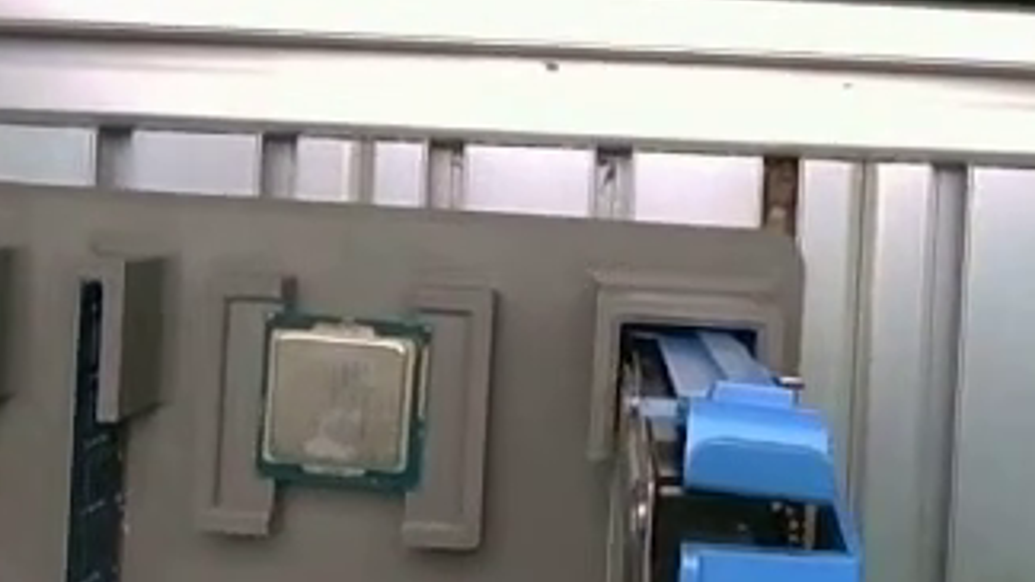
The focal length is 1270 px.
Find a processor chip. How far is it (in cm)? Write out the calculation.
Location: (340, 378)
Edges: (337, 480), (350, 324)
Apparent size = √((350 - 337)² + (480 - 324)²) = 157 px
True size ≈ 3.5 cm
Depth = focal length · true size / apparent size = 1270 · 3.5 / 157 = 28.3 cm
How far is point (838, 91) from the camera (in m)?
0.303
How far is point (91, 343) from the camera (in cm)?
27.1
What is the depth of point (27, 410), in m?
0.294
